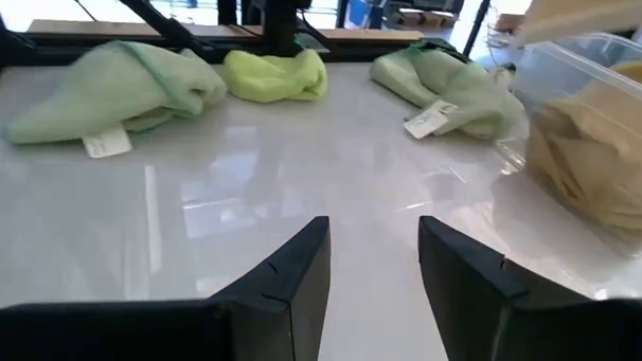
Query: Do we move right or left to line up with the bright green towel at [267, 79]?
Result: Left.
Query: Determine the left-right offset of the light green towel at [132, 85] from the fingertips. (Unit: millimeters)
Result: Left 212 mm.
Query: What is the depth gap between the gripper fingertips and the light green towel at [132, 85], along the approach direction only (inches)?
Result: 9.3 in.
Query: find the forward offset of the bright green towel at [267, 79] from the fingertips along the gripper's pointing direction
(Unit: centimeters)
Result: 35.1 cm.
